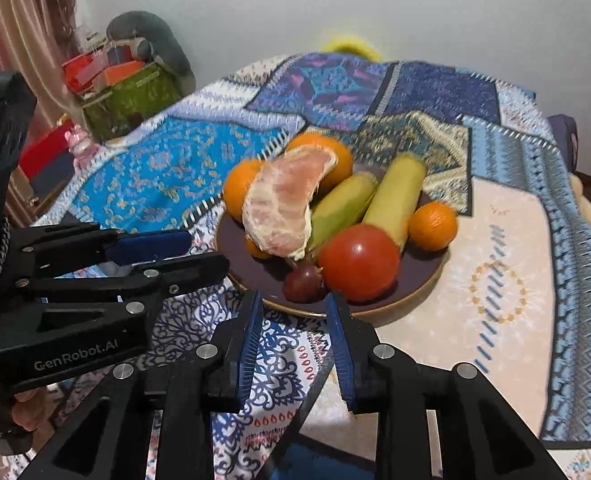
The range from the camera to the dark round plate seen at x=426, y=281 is 16.8 centimeters.
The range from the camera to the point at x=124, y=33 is 100.0 centimeters.
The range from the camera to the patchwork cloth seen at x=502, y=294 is 17.2 centimeters.
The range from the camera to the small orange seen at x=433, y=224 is 17.4 centimeters.
